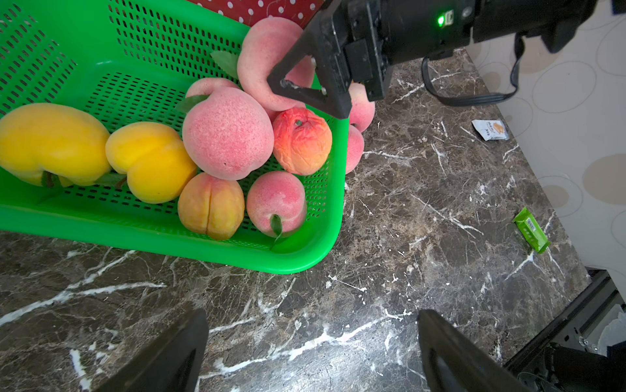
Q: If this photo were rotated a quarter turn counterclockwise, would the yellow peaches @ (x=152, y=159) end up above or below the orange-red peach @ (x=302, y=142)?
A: below
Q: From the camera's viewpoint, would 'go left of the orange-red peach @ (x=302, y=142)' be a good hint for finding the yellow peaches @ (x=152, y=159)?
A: yes
